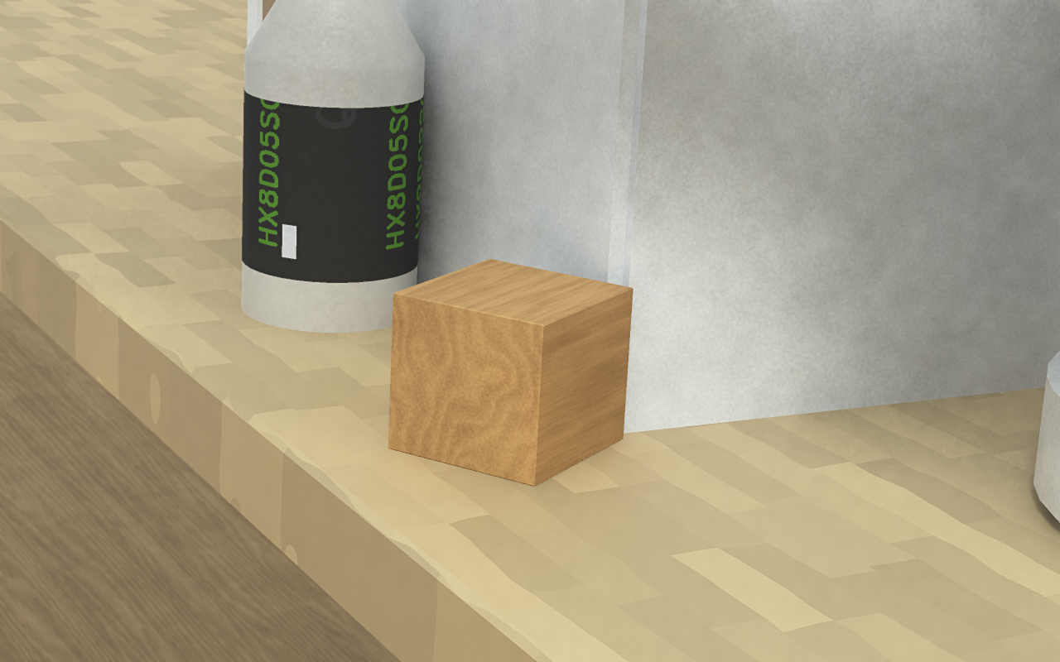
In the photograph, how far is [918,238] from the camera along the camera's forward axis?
564 millimetres

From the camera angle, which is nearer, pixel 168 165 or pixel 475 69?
pixel 475 69

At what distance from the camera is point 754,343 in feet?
1.807

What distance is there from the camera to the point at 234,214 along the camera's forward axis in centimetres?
74.6

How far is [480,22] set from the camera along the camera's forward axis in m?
0.588

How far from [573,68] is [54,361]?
7.780ft

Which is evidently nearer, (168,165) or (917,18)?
(917,18)

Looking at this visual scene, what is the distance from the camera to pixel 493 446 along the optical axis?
50.4cm

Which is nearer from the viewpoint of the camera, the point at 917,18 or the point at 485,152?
the point at 917,18

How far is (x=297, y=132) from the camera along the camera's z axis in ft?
1.961

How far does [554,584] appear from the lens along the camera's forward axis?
1.461 ft

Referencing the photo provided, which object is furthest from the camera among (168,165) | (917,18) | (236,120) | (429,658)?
(236,120)

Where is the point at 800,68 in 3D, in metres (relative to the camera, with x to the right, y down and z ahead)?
(0.068, -0.066, 0.533)

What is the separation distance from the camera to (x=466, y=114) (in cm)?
60.2

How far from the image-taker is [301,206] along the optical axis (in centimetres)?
60.3

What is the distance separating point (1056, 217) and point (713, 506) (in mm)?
152

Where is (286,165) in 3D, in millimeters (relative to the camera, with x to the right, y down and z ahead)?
(-69, -47, 602)

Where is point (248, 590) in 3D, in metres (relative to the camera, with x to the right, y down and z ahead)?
(-0.284, 0.261, 2.131)

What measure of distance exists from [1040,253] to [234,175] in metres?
0.340

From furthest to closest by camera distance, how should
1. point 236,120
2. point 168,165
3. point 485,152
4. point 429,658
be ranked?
1. point 236,120
2. point 168,165
3. point 485,152
4. point 429,658

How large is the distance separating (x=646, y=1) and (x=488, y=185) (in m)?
0.099

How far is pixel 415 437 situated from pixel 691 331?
0.078 meters

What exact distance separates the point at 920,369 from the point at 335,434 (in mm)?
163
